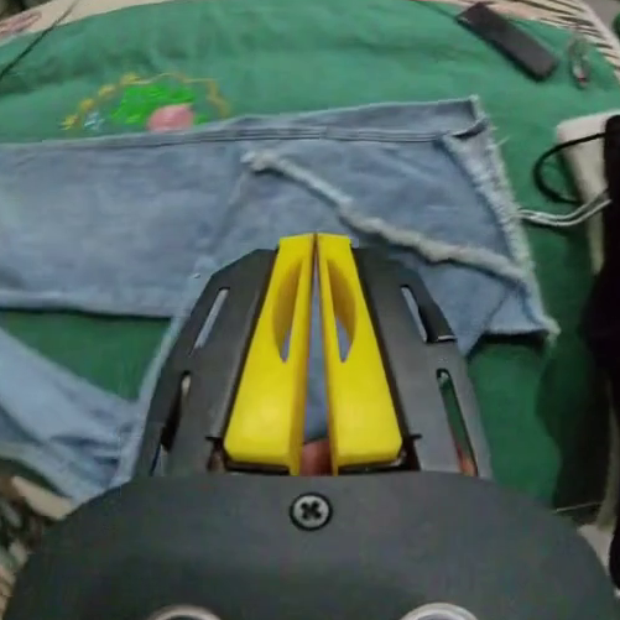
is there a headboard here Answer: no
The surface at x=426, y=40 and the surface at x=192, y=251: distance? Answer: Roughly 0.534 metres.
